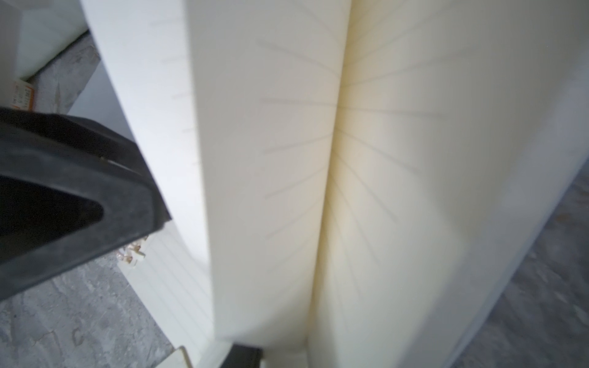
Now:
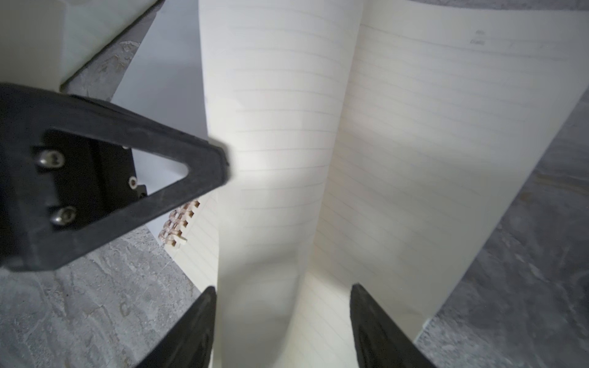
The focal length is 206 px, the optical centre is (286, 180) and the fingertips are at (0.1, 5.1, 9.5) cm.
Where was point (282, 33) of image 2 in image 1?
out of view
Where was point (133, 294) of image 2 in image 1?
[89, 319]
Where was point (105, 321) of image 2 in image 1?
[54, 350]
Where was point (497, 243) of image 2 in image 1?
[530, 276]
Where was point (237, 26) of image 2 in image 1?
out of view
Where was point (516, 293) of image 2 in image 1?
[558, 343]
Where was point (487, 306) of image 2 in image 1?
[520, 360]
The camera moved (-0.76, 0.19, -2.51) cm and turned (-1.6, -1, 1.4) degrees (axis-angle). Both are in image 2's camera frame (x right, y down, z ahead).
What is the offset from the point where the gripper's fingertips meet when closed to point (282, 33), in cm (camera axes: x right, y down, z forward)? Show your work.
In image 1: out of view, so can't triangulate
Depth ≈ 8.3 cm
Right of the camera ≈ -0.1 cm
Down from the camera ≈ -5.5 cm
From the fingertips = (right, down, depth) - fingertips = (-0.1, -5.5, 8.3) - (0.1, 5.1, 9.5) = (-0.2, -10.6, -1.2) cm
Is that point where the fingertips would close? no
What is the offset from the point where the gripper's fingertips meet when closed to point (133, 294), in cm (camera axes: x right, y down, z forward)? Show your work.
In image 1: (89, 319)
Lens distortion: small
With the camera's turn undone = (89, 319) rotated by (1.6, 1, -1.4) degrees = (102, 313)
Shift in x = 102 - 133 = -31 px
Pixels from centre = 102 - 286 = -184 px
Depth = (focal length × move right - pixels from centre × move ahead) / shift = (206 × (-0.76) - (-184) × (-2.51)) / (-31) = (-156.56 - 461.84) / (-31) = -618.4 / (-31) = 19.9 cm
Right of the camera ≈ -14.7 cm
Down from the camera ≈ 10.3 cm
From the fingertips = (right, down, depth) - fingertips = (-14.7, 10.3, 19.9) - (0.1, 5.1, 9.5) = (-14.8, 5.2, 10.4) cm
Is that point where the fingertips would close? no
